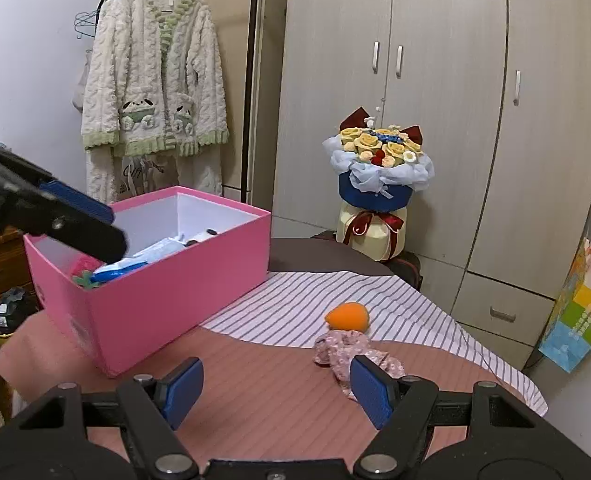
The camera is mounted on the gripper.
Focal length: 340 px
<question>Depth estimate for the point at (111,287), please.</question>
<answer>around 27.8 cm</answer>
<question>Range to the point at (478,318)?</question>
<answer>around 102.6 cm</answer>
<question>What's the z-distance of the point at (187,130) from the camera?</question>
<answer>around 120.0 cm</answer>
<question>From the camera's viewpoint, is the point at (234,30) closer in than the point at (146,167)?</question>
<answer>yes</answer>
<question>How far away does the point at (460,143) sit from the point where this was shot?</question>
<answer>around 90.3 cm</answer>
<question>camera to the point at (167,127) distance pls</question>
<answer>around 111.2 cm</answer>
<question>how far between the point at (234,30) and the point at (146,167)</question>
<answer>around 78.8 cm</answer>
